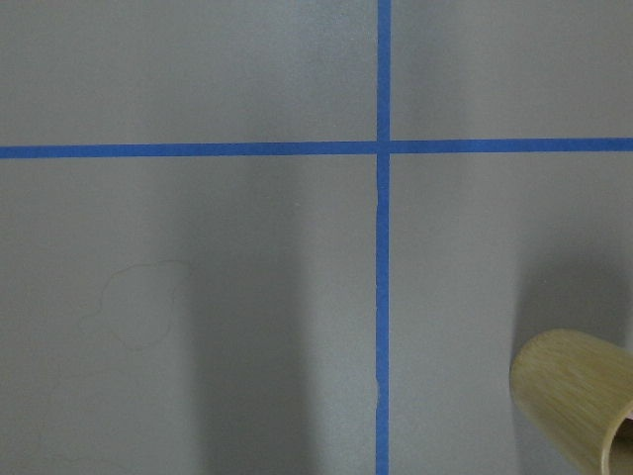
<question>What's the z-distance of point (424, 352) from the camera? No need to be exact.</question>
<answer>Point (424, 352) sits about 35 cm away.</answer>
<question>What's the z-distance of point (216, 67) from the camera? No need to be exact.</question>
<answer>Point (216, 67) sits about 36 cm away.</answer>
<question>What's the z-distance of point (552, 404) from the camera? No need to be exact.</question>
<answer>Point (552, 404) sits about 28 cm away.</answer>
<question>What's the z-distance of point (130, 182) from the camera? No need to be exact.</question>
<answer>Point (130, 182) sits about 37 cm away.</answer>
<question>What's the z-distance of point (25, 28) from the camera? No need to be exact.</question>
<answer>Point (25, 28) sits about 37 cm away.</answer>
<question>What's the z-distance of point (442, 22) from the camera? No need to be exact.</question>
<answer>Point (442, 22) sits about 35 cm away.</answer>
